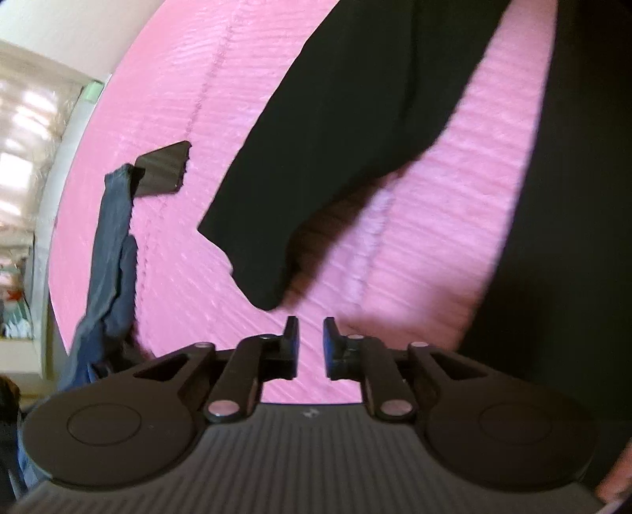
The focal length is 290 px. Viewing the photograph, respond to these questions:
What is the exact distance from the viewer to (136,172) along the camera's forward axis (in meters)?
0.446

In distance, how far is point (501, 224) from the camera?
17.5 centimetres

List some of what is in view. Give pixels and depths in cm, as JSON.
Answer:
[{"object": "pink ribbed bedspread", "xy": [415, 253], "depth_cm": 20.6}, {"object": "crumpled blue-grey cloth", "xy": [110, 257], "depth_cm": 44.7}]

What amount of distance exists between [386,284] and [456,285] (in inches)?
2.01

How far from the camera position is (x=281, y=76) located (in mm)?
298

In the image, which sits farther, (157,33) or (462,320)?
(157,33)

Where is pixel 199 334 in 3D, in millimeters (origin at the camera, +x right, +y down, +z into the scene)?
(-127, 84, 321)

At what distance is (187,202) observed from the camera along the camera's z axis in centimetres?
35.6

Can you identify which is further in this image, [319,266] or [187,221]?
[187,221]

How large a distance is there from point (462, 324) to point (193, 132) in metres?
0.396

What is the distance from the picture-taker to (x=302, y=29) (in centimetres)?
29.5

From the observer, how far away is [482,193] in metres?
0.184

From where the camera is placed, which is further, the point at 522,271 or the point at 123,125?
the point at 123,125

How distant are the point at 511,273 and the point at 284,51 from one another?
34.0cm

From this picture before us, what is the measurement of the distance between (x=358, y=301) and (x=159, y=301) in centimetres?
28.1

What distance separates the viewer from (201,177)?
13.62 inches

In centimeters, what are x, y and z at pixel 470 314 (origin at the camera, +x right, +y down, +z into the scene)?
(10.7, 3.6, 18.1)

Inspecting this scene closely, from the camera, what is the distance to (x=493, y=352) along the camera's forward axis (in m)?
0.166
